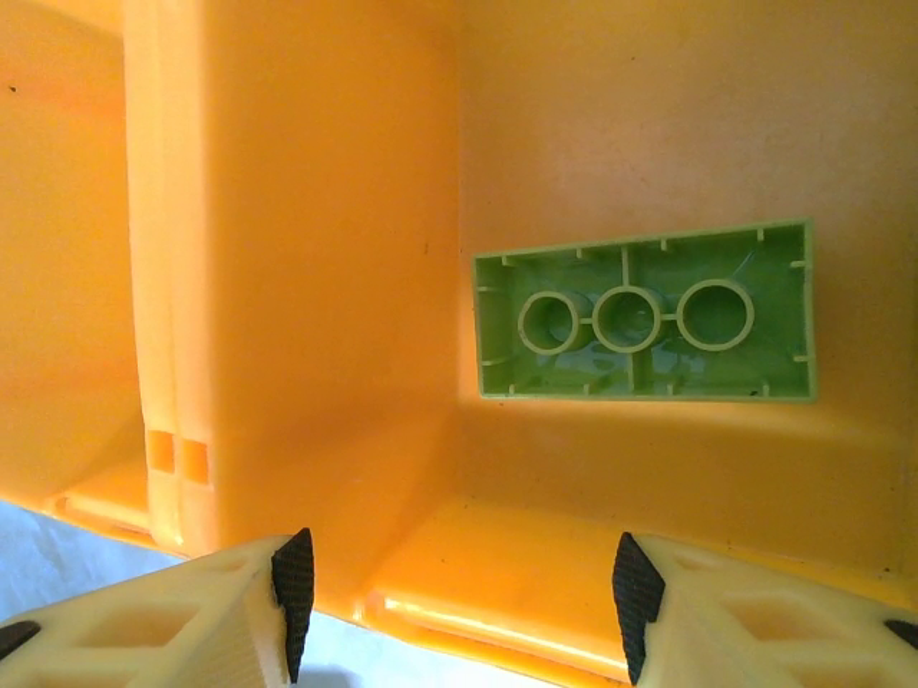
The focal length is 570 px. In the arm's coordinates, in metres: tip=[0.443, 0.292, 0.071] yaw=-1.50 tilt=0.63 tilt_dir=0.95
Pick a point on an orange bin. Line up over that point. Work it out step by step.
Orange bin: pixel (287, 287)
Going straight down, the gripper lands at: (568, 478)
Error right in the picture ~ -0.029 m
Error up in the picture ~ 0.046 m
Picture right, in the arm's axes = (cos(yaw), sin(yaw)) = (cos(-1.50), sin(-1.50)) = (0.071, -0.997)
Picture up, in the arm's axes = (-sin(yaw), cos(yaw)) = (0.997, 0.071)
Move = error right * picture right + error up * picture up = -0.029 * (0.071, -0.997) + 0.046 * (0.997, 0.071) = (0.044, 0.032) m
Target = tip + move = (0.443, 0.292) + (0.044, 0.032) = (0.487, 0.324) m
Distance to move = sqrt(0.044**2 + 0.032**2) = 0.054 m
Lined up to begin with (within 0.02 m)? 0.054 >= 0.02, so no
